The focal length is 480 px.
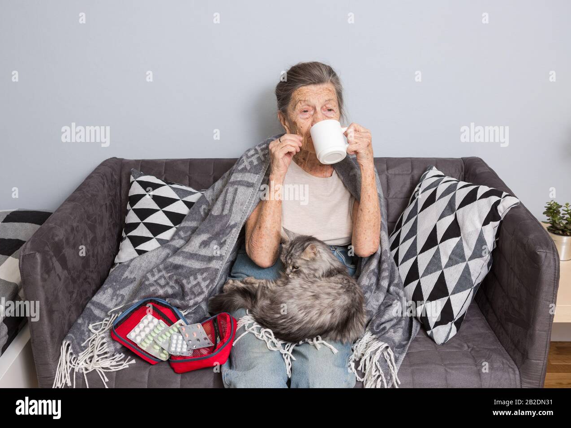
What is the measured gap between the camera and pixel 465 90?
7.36ft

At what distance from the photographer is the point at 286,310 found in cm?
155

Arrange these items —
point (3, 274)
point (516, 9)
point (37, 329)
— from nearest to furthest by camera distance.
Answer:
point (37, 329)
point (3, 274)
point (516, 9)

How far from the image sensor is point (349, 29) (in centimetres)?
217

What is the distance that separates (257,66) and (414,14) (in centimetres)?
75

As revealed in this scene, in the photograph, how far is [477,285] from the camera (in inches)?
66.7

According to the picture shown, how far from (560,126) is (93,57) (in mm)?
2244

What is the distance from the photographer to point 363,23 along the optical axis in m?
2.16

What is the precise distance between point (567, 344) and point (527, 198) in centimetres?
74

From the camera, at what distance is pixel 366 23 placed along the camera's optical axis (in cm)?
216

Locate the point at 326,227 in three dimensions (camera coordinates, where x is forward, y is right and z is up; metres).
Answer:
(1.89, 0.16, -0.05)

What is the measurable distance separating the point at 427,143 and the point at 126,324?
1.60 m

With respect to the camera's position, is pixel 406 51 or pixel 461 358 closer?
pixel 461 358

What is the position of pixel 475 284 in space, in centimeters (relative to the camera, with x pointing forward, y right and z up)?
(167, 67, -25)

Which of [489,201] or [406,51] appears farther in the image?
[406,51]

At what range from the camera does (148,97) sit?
2.28 metres

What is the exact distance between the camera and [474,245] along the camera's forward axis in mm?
1669

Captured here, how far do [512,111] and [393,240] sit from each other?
0.91m

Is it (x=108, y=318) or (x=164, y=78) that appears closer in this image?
(x=108, y=318)

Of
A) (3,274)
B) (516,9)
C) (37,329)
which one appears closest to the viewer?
(37,329)

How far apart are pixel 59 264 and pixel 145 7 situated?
1248mm

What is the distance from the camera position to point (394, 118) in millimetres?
2288

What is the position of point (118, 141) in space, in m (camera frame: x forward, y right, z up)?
(2.35, -0.82, 0.36)
